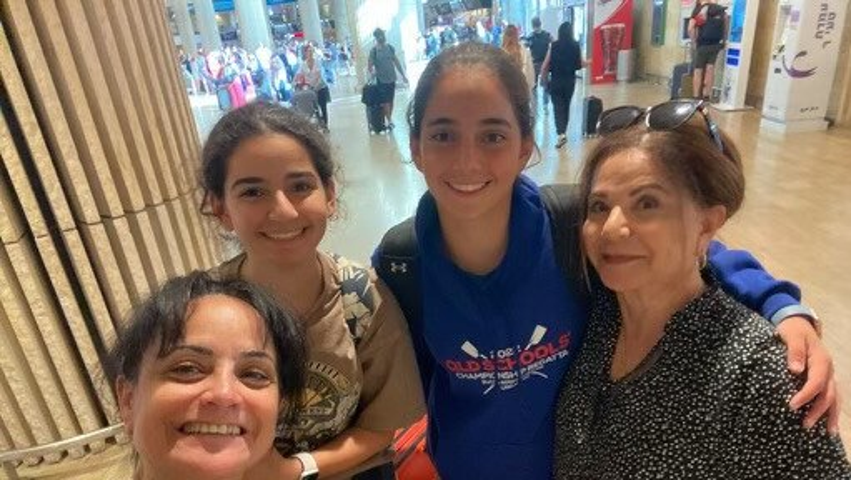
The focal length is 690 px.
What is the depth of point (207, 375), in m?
0.818
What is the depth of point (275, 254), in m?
0.944
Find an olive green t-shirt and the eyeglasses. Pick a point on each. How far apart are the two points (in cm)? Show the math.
Olive green t-shirt: at (352, 362), depth ~ 95.7 cm
Eyeglasses: at (658, 117), depth ~ 89.5 cm
Offset in the image plane ~ 51.8 cm
Depth offset = 95.7 - 89.5 = 6.2 cm
Total distance = sqrt(offset in the image plane**2 + depth offset**2) = sqrt(51.8**2 + 6.2**2) = 52.2 cm
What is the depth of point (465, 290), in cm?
102.0
